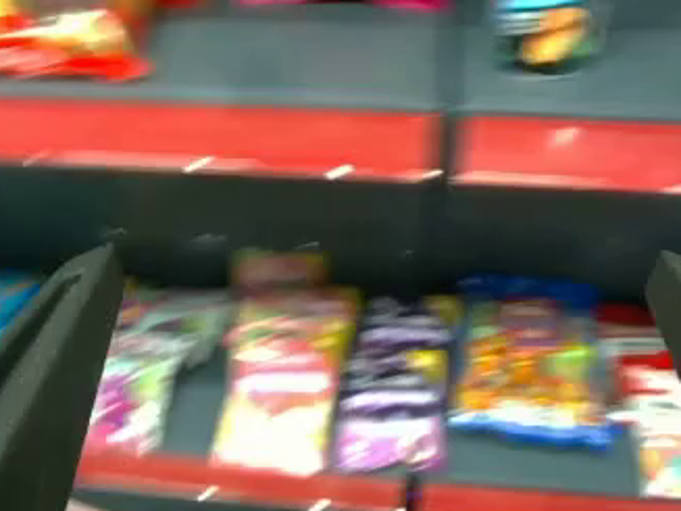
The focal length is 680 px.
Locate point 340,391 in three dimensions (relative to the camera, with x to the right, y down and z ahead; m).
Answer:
(0.002, 0.151, 0.752)

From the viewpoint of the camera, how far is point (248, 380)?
75.8cm

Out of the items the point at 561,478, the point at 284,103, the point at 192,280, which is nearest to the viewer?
the point at 284,103

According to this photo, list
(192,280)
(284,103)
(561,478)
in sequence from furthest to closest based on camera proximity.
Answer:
1. (192,280)
2. (561,478)
3. (284,103)

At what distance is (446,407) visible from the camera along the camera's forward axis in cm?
73.3

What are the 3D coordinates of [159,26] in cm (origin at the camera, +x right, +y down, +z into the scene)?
(-13.9, -17.7, 53.8)

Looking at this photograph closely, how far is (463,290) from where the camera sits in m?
0.863

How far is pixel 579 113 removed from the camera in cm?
41.5

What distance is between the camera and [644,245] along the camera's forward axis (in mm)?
828

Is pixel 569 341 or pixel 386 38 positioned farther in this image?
pixel 569 341

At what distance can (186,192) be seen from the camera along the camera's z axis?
0.865m

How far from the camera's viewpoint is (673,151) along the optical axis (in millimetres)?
409

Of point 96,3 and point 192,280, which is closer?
point 96,3

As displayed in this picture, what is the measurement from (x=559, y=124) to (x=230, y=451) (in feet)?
1.566

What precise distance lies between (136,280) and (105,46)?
501 millimetres

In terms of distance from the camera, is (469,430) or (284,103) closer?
(284,103)

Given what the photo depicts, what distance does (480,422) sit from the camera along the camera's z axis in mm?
704

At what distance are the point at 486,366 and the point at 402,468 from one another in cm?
15.2

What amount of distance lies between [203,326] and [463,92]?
1.632 feet

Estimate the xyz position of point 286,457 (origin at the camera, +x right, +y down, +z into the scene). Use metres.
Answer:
(-0.054, 0.209, 0.692)

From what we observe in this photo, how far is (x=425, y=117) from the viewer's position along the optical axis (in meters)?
0.428

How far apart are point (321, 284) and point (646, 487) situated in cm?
44.6

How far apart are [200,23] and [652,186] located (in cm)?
34.7
